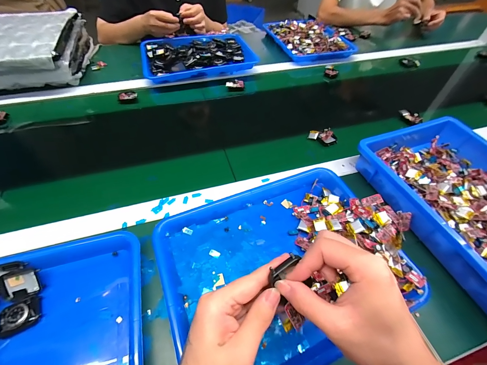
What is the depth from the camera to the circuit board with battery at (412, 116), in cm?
59.4
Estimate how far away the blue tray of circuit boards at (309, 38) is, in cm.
85.2
